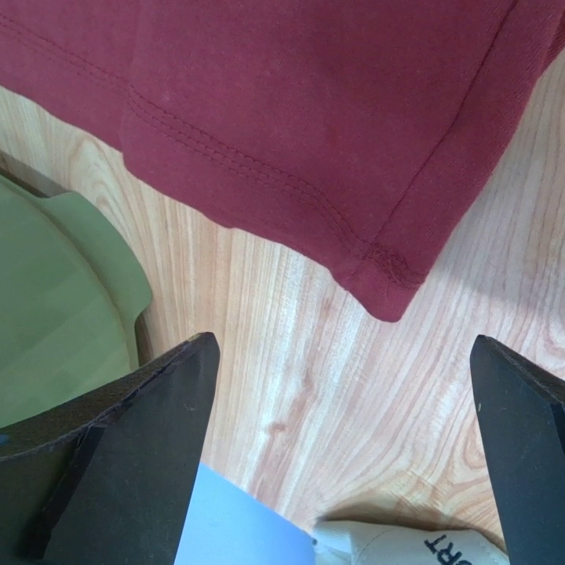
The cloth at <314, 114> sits 0.072 m from the gripper's fingertips.
